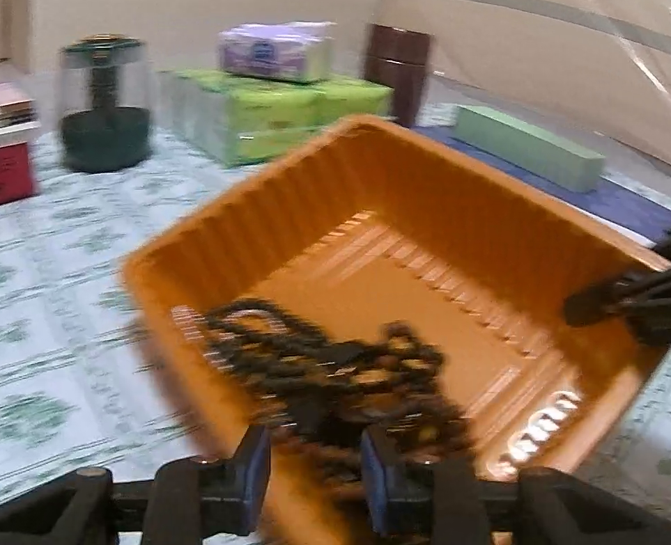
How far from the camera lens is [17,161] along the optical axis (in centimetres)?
47.3

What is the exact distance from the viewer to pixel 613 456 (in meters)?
0.27

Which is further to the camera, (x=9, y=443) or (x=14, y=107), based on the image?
(x=14, y=107)

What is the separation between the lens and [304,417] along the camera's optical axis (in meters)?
0.23

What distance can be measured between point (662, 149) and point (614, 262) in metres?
1.19

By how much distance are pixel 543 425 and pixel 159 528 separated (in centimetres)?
21.1

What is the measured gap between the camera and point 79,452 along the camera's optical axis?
0.758 ft

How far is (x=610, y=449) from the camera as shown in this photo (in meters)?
0.27

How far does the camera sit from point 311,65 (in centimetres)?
66.2

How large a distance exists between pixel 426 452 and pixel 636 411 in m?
0.18

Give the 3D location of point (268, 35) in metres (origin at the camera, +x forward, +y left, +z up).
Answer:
(0.648, 0.088, 0.321)

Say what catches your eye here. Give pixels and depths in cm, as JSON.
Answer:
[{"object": "beads", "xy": [333, 370], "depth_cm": 23.2}, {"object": "tray", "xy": [403, 203], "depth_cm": 34.4}]

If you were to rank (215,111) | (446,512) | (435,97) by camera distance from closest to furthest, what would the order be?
(446,512) → (215,111) → (435,97)

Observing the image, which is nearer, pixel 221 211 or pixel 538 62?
pixel 221 211

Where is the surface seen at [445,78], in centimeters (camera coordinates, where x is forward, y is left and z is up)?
(159.2, -35.9, 63.8)

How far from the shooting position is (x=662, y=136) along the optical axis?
1121 millimetres

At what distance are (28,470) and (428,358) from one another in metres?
0.21

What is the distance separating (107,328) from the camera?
1.049ft
